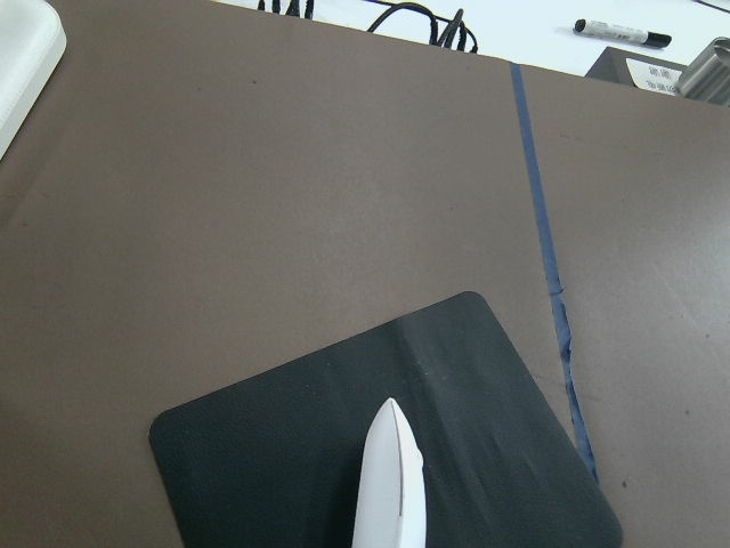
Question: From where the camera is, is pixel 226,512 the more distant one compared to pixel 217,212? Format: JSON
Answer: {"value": false}

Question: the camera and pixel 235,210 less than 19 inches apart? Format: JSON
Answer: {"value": true}

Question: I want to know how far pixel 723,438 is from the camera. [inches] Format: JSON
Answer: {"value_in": 13.3}

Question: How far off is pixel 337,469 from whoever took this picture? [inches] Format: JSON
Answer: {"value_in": 10.6}

